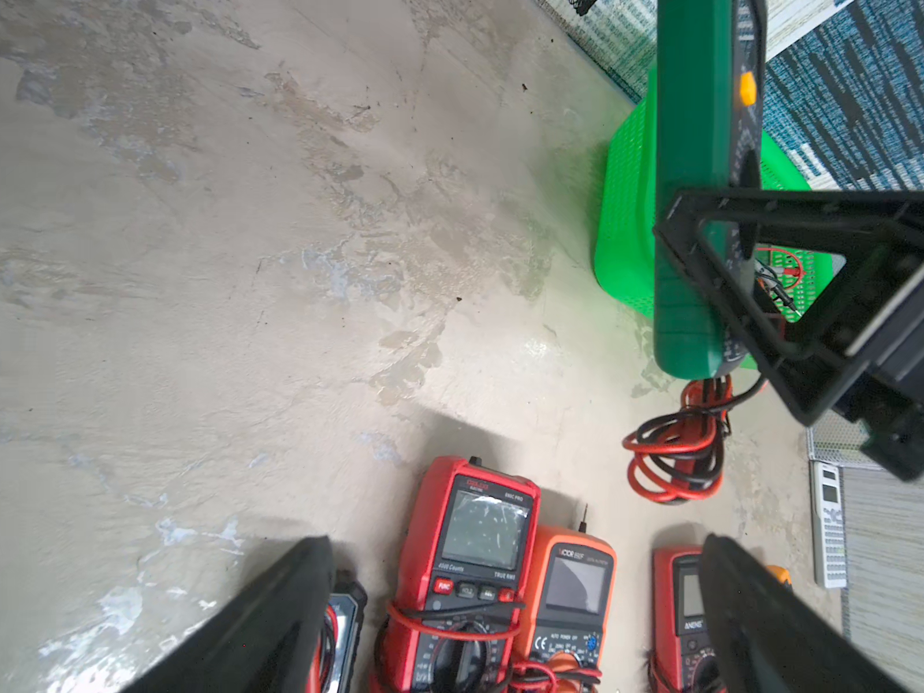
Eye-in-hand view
camera image wise should i go up or down to be aiming at the red meter at (x=446, y=641)
Answer:
Down
camera image wise should i go up or down to be aiming at the orange multimeter at (x=569, y=585)
Answer:
Down
The orange multimeter at (x=569, y=585): how far in front of the fingers, along the direction the hand points in millimeters?
Answer:
114 millimeters
how far do the fingers have to go forward to get to the red meter at (x=446, y=641)
(in millimeters)
Answer:
63 millimeters
How far left or right of the fingertips is the red meter at (x=446, y=641) in millimeters?
Answer:
42 millimeters left
